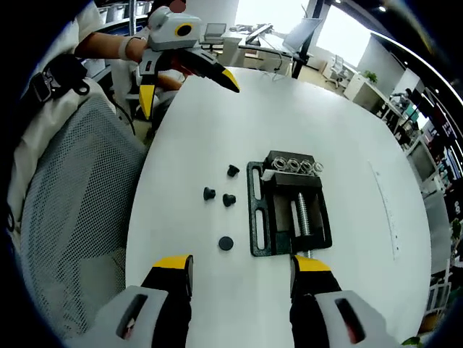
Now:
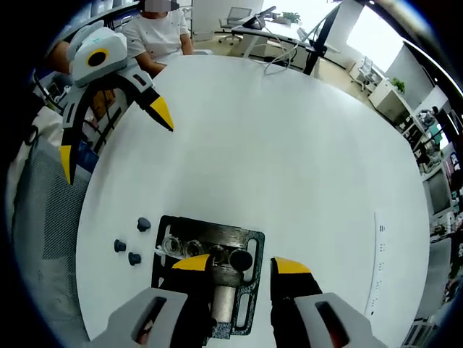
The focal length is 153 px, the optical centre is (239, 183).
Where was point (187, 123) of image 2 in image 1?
[238, 108]
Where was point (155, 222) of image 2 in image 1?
[242, 167]
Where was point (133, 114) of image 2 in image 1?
[183, 102]
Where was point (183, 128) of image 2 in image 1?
[237, 111]
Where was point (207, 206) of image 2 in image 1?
hidden
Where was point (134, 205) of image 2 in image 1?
[217, 159]
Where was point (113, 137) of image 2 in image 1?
[169, 117]
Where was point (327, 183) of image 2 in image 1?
[335, 143]
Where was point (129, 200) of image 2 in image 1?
[211, 156]
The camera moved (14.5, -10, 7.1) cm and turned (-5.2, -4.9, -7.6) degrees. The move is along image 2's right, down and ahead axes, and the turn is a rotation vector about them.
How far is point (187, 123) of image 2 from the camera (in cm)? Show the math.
Same point in image 1: (238, 108)
Lens distortion: too large to triangulate
Estimated depth: about 24.8 cm
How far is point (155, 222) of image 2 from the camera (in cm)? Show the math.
Same point in image 1: (242, 167)
Lens distortion: too large to triangulate
Estimated depth: about 18.2 cm
